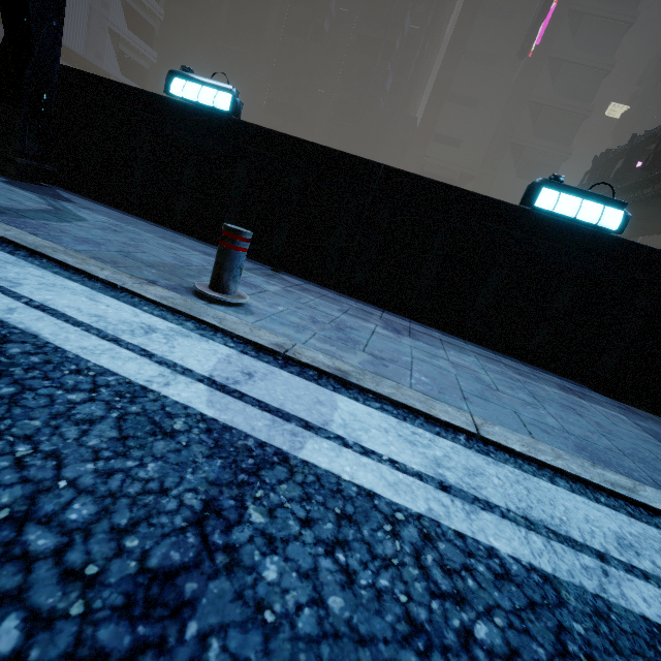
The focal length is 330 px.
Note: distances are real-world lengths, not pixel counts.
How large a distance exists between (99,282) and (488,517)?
263 centimetres

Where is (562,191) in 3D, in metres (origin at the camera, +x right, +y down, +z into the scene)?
(3.13, -1.87, 4.46)

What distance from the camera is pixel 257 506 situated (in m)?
0.96

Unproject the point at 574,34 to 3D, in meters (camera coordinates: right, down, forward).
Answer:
(35.64, -43.17, 48.22)

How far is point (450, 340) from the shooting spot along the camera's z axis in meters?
4.56

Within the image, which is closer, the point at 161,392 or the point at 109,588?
the point at 109,588

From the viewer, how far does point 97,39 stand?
45094mm

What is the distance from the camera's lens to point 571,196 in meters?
4.44

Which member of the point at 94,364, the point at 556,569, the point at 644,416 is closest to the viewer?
the point at 556,569

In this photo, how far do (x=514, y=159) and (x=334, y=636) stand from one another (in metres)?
66.1

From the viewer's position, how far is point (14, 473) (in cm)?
82

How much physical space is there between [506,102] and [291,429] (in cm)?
6717

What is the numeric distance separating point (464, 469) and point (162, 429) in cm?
129

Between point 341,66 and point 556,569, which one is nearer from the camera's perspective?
point 556,569

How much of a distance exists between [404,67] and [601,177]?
147 feet

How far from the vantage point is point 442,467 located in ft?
4.87

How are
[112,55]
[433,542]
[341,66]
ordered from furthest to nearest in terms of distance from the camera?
[341,66], [112,55], [433,542]

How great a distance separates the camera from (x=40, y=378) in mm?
1168

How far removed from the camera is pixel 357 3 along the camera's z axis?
174 ft

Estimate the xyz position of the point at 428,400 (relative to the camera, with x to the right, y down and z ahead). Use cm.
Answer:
(63, 45, 214)

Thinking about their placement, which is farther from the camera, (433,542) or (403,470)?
(403,470)

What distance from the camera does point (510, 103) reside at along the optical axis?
51.2 m

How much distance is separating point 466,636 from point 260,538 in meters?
0.56
